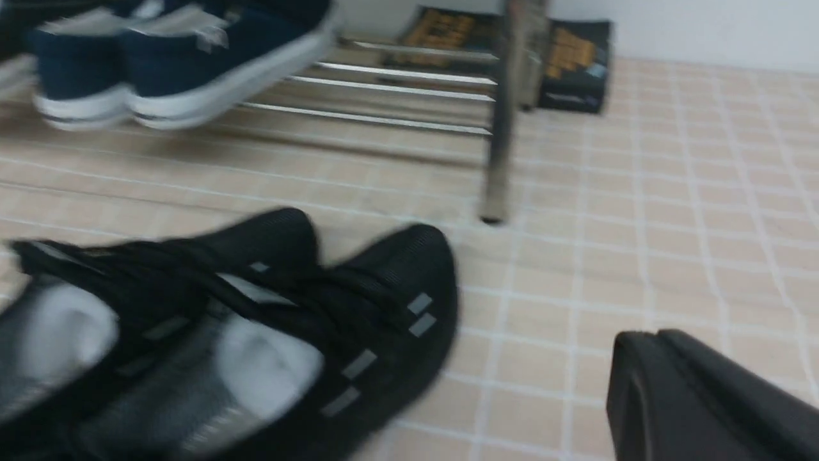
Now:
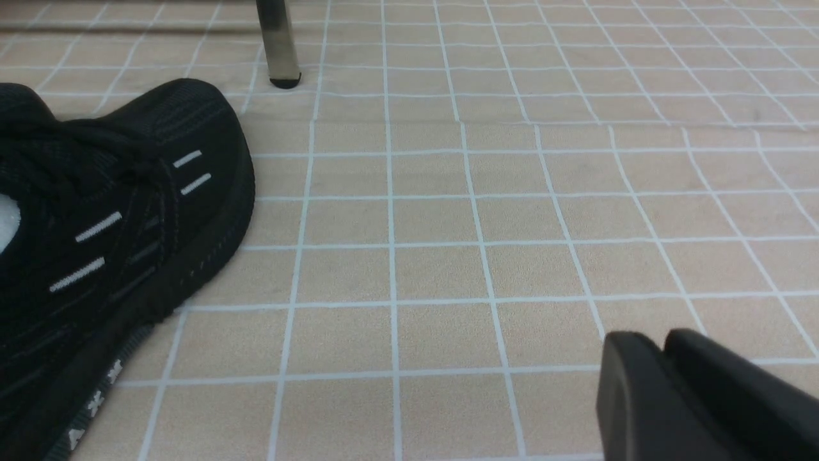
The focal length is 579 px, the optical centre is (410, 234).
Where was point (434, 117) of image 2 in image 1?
[621, 274]
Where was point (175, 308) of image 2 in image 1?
[386, 421]
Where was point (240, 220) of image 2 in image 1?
[444, 350]
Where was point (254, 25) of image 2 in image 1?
[475, 160]
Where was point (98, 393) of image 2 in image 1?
out of view
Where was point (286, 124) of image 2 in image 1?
[488, 260]
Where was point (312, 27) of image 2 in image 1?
[520, 166]
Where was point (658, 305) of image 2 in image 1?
out of view
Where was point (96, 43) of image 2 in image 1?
[347, 162]
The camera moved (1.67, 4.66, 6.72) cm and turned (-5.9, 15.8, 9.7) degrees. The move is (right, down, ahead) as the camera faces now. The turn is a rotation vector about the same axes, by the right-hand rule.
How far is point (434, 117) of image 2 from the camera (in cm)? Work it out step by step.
Same point in image 1: (621, 274)
Lens distortion: small
With the camera's turn undone = (621, 274) rotated by (5.9, -15.8, -9.7) degrees = (452, 193)
Parallax in y = 193 − 117 = 76 px
Pixels from centre = 193 − 234 = -41 px
Depth = (focal length × move down − pixels from centre × move ahead) / parallax = (579 × 4.66 − (-41) × 6.72) / 76 = (2698.14 − (-275.52)) / 76 = 2973.66 / 76 = 39.1 cm
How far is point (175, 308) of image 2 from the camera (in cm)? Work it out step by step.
Same point in image 1: (386, 421)
Lens distortion: small
With the camera's turn undone = (386, 421) rotated by (5.9, -15.8, -9.7) degrees = (252, 379)
Parallax in x = 252 − 175 = 77 px
Pixels from centre = 252 − 410 = -158 px
Depth = (focal length × move right − pixels from centre × move ahead) / parallax = (579 × 1.67 − (-158) × 6.72) / 77 = (966.93 − (-1061.76)) / 77 = 2028.69 / 77 = 26.3 cm
